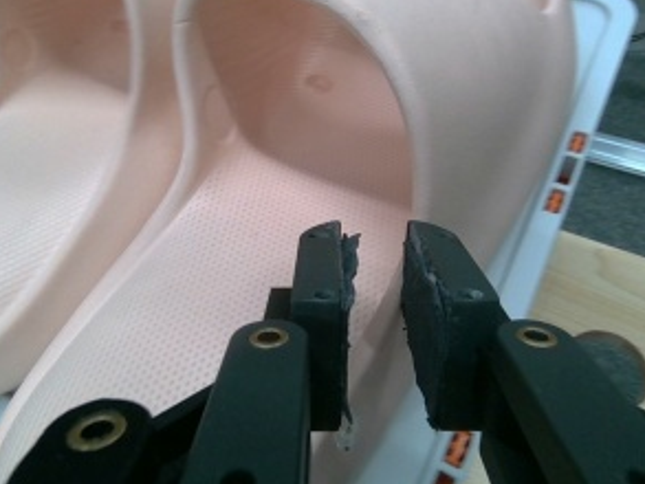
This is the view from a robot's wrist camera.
Question: Which is farther away in this picture, the spot at (78, 60) or the spot at (527, 375)?
[A] the spot at (78, 60)
[B] the spot at (527, 375)
Answer: A

Question: Identify whichever of the spot at (608, 328) and the spot at (265, 218) lies farther from the camera.
[A] the spot at (265, 218)
[B] the spot at (608, 328)
Answer: B

Question: What is the distance between the camera and the spot at (254, 124)?
[A] 17.9cm
[B] 9.3cm
Answer: A

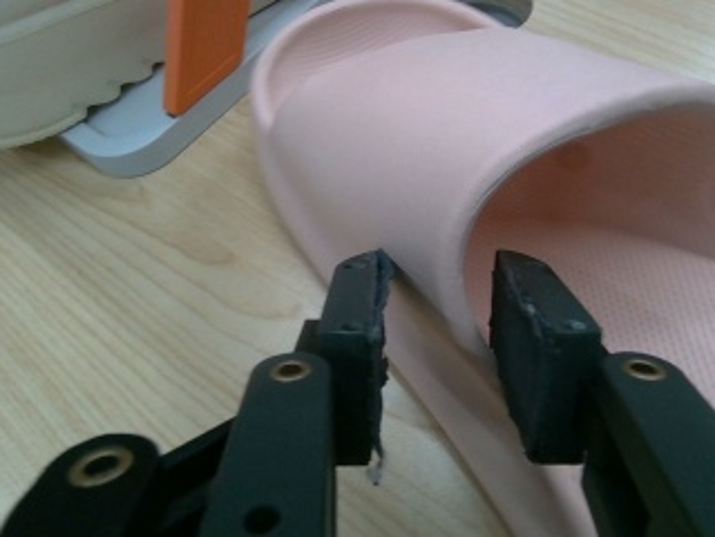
Question: Which is farther away in this picture, the spot at (613, 256) or the spot at (92, 262)?
[A] the spot at (92, 262)
[B] the spot at (613, 256)
Answer: A

Question: Identify whichever of the spot at (535, 450) and the spot at (191, 50) lies farther from the camera.
[A] the spot at (535, 450)
[B] the spot at (191, 50)
Answer: B

Question: What is the distance between the camera and the spot at (27, 133)?
[A] 30.9cm
[B] 19.1cm
Answer: B

